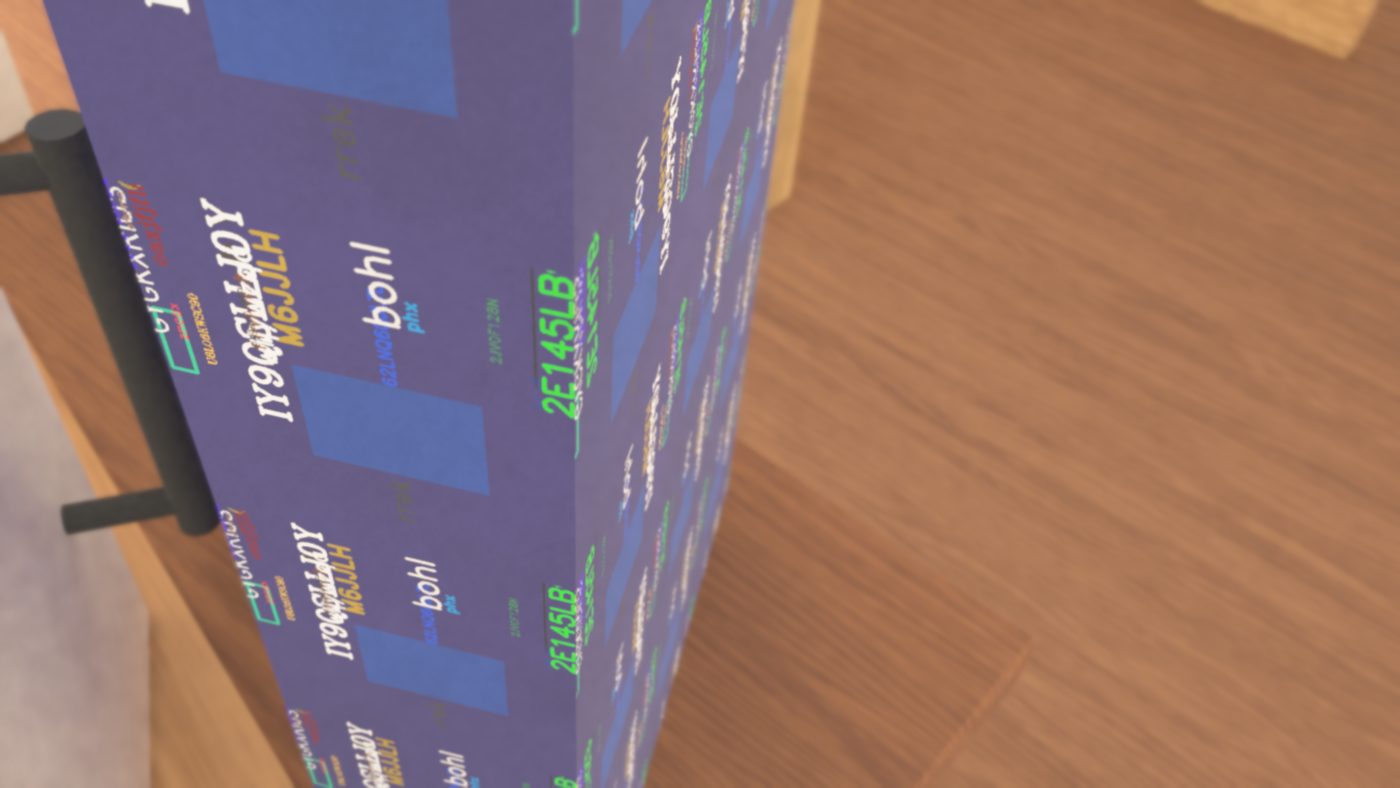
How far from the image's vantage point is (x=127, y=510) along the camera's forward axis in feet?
0.99

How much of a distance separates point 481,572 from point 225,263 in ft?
0.19

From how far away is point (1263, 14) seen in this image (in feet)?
8.18

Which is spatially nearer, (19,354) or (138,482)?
(19,354)

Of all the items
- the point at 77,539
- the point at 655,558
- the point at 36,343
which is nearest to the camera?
the point at 655,558

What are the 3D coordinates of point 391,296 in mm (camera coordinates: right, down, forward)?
(-36, -11, 138)

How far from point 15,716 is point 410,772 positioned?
8.2cm

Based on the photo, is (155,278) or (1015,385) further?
(1015,385)

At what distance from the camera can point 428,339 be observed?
0.14m

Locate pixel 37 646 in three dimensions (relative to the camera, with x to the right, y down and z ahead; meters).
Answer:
(-0.145, 0.055, 0.260)

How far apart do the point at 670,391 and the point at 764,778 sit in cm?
17.7

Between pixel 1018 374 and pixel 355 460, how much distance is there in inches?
64.33

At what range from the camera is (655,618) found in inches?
11.30

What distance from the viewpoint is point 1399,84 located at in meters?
2.39

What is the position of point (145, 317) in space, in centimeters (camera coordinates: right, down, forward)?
(-12.2, -1.7, 26.3)

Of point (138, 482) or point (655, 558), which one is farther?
point (138, 482)

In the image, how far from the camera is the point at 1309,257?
6.438ft

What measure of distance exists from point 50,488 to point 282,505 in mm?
155

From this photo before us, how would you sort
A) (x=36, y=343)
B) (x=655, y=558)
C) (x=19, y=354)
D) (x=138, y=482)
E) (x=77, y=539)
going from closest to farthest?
1. (x=655, y=558)
2. (x=19, y=354)
3. (x=77, y=539)
4. (x=138, y=482)
5. (x=36, y=343)

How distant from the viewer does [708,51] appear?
18.6cm

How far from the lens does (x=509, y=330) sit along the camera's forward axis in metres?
0.14

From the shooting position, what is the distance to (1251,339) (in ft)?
5.93

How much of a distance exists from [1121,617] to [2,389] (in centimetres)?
136.5
